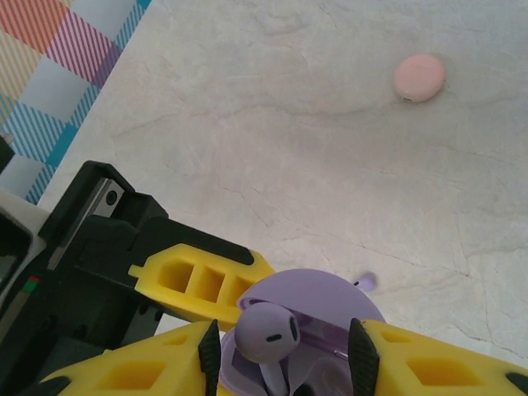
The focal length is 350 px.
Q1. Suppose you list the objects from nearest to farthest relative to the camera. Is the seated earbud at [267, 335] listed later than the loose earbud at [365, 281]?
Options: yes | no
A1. no

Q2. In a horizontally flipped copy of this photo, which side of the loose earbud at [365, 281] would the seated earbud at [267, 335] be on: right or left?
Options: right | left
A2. right

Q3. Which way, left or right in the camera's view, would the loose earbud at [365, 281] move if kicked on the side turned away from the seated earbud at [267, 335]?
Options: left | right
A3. left

